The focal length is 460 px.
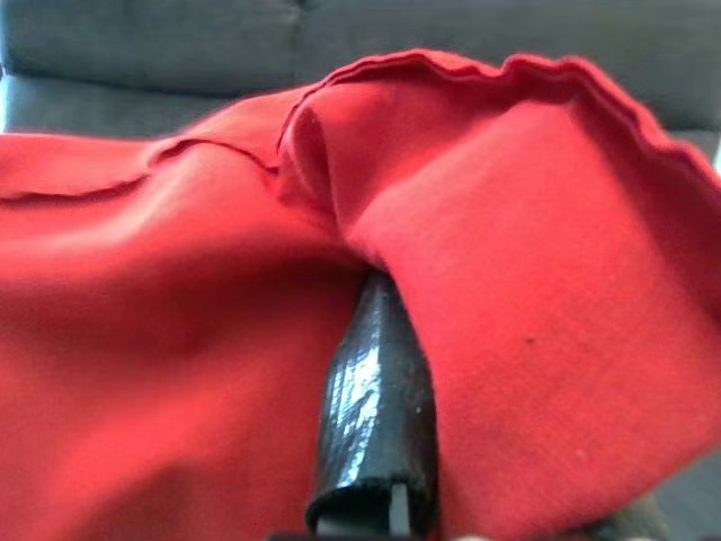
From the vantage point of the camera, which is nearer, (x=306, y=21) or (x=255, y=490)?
(x=255, y=490)

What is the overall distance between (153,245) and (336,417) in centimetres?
4.6

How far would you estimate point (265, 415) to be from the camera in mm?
78

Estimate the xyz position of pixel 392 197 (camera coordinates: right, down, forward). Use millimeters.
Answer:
(6, -11, 74)

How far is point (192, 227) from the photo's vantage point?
0.267ft

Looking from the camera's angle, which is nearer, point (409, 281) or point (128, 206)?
point (409, 281)

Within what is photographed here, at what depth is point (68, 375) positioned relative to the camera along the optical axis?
0.273 ft

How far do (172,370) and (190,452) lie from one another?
0.02 metres

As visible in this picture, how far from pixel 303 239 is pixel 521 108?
4.4 cm

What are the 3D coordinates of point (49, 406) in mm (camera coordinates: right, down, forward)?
(-55, 26, 83)

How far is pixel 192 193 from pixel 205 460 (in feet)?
0.15

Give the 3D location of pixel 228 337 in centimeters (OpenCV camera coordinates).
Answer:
(-2.5, 1.4, 8.8)

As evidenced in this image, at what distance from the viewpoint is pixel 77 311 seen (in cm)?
8.1

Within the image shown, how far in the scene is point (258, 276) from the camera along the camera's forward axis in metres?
0.09

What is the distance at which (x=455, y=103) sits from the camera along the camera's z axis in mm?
67

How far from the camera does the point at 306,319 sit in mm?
89

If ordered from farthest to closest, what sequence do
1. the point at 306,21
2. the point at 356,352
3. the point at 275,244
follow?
the point at 306,21, the point at 275,244, the point at 356,352

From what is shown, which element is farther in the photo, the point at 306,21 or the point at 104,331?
the point at 306,21

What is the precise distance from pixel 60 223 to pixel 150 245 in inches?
1.31

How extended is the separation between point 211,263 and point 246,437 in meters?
0.03

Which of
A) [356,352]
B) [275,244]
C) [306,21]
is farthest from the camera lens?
[306,21]

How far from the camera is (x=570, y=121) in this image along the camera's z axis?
5.8 centimetres

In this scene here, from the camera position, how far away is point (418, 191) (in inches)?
2.78
